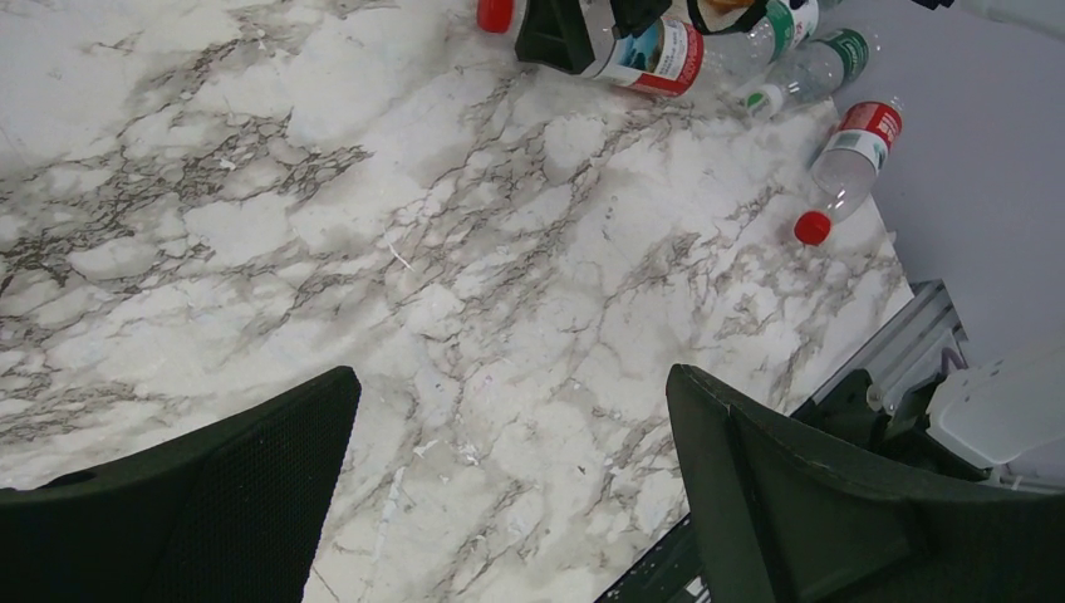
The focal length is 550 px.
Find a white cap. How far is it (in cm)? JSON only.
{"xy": [764, 103], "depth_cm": 53.2}
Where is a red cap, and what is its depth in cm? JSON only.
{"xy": [815, 222], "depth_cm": 54.6}
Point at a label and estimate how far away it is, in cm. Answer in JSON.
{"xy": [656, 57], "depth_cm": 44.8}
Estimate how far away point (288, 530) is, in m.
0.107
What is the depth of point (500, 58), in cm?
44.3
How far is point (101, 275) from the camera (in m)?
0.304
